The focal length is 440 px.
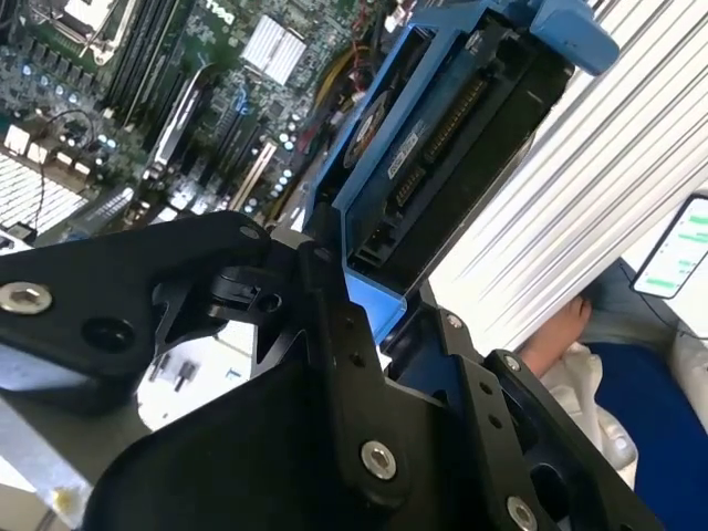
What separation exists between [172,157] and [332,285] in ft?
1.30

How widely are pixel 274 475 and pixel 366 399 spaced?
0.02 metres

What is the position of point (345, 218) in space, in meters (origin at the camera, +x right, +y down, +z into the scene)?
(-0.003, -0.015, 0.145)

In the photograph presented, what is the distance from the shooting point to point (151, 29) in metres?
0.38

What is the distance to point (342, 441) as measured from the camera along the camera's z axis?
0.06m

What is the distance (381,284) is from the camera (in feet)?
0.43

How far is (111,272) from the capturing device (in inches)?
3.02

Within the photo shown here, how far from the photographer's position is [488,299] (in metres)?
0.55

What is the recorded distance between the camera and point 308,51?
0.39m

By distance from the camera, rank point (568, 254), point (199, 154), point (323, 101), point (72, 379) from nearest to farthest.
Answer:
1. point (72, 379)
2. point (323, 101)
3. point (199, 154)
4. point (568, 254)

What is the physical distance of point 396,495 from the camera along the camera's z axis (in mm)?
60

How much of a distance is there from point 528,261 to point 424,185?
44.2 centimetres

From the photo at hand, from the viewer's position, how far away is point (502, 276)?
533 millimetres

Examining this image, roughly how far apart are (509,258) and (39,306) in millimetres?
513

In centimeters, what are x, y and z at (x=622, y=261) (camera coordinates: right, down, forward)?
(41.0, -0.4, 66.2)

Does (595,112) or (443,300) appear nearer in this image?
(595,112)

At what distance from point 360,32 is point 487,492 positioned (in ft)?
1.30

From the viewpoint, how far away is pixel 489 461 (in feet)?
0.24

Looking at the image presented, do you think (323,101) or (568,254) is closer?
(323,101)

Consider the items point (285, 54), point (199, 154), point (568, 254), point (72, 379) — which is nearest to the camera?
point (72, 379)

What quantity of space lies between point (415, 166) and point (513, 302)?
473 millimetres

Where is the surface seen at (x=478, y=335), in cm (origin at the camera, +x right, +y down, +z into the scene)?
(16.5, 9.4, 57.8)

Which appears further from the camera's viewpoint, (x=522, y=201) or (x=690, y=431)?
(x=690, y=431)
